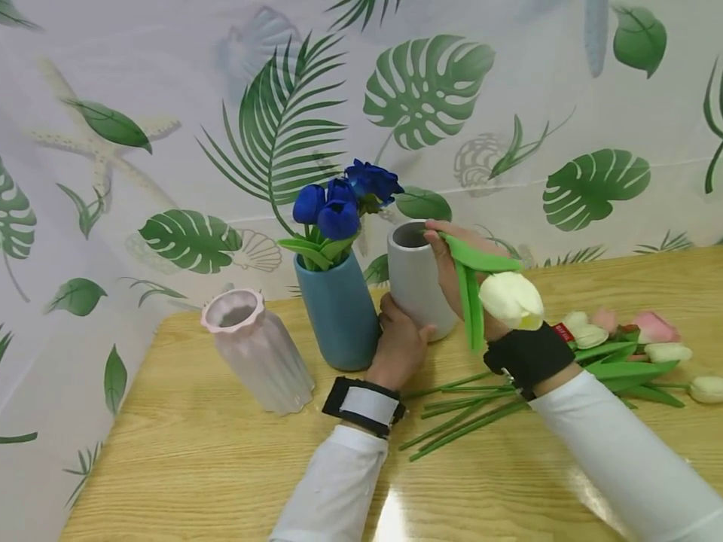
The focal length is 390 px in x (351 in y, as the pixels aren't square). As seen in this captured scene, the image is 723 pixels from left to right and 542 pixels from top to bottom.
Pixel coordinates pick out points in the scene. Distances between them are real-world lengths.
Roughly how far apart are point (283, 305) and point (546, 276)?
1.532 feet

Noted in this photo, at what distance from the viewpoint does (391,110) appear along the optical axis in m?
0.457

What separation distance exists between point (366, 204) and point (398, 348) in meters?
0.193

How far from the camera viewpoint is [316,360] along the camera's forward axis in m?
0.609

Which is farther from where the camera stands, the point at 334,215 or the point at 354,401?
the point at 354,401

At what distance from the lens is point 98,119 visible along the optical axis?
45.0 centimetres

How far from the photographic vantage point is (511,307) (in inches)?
8.74

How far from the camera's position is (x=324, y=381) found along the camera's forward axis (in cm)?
56.8

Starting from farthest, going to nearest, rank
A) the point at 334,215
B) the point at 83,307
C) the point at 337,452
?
the point at 83,307 → the point at 337,452 → the point at 334,215

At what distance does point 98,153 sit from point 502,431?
0.623m

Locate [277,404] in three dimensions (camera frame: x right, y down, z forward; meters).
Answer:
(-0.110, 0.194, 0.510)

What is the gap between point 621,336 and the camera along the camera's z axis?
51.9cm

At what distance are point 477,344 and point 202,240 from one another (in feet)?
1.517

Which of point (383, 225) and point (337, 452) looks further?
point (383, 225)

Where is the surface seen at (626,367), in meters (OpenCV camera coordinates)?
(0.307, 0.124, 0.451)

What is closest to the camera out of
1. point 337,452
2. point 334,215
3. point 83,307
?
point 334,215

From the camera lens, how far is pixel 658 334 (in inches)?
19.27

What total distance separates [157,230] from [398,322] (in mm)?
387

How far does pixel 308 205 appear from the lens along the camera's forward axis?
1.222ft

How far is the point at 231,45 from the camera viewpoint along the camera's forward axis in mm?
393

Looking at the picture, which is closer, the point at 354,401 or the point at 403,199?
the point at 354,401

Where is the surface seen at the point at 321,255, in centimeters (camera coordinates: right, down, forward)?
(-4.0, -1.7, 38.6)

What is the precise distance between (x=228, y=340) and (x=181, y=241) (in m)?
0.259
